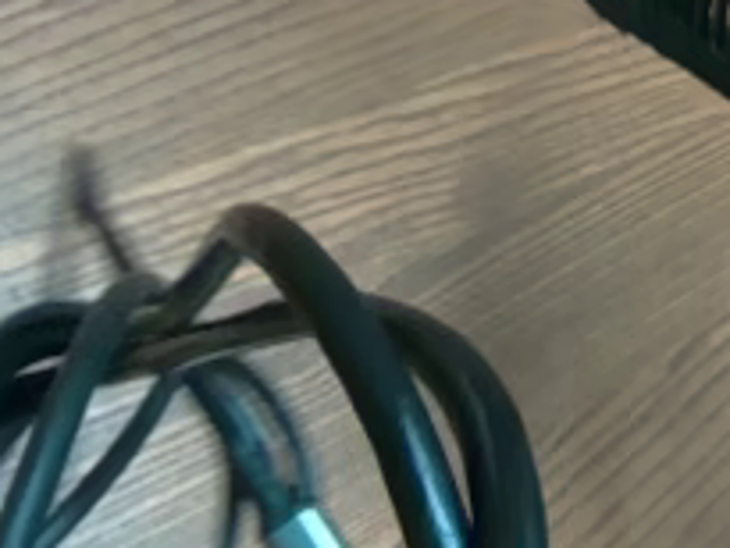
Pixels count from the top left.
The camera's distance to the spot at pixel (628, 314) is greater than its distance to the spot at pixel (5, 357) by 11.5 cm.
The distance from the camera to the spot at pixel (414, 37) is 54.2 cm.
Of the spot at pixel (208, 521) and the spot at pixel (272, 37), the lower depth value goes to the spot at pixel (208, 521).
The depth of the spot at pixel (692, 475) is 50.8 cm.
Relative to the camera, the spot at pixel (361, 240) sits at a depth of 48.9 cm.
